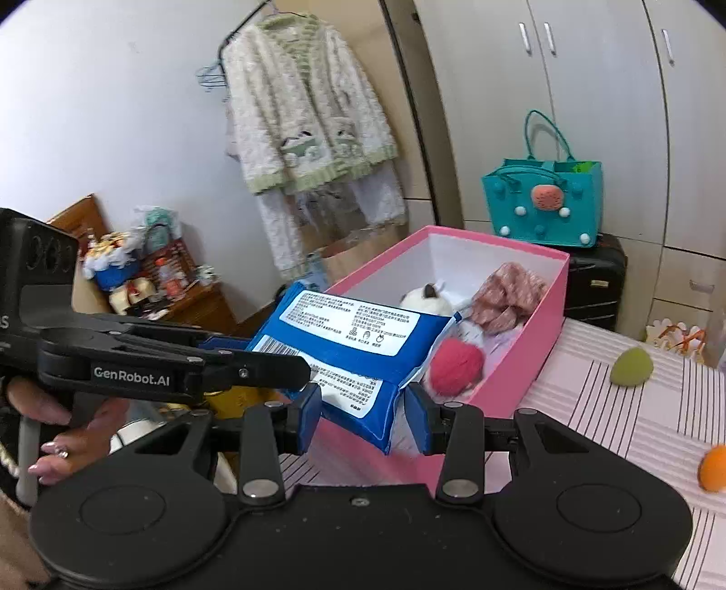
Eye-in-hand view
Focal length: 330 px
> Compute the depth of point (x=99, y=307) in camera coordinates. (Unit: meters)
1.082
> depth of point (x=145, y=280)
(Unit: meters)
1.178
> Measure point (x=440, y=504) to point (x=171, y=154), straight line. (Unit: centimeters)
163.7
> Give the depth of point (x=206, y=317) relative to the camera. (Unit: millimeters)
1220
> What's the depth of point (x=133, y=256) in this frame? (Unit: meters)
1.132
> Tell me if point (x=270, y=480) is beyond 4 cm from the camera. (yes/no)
Yes
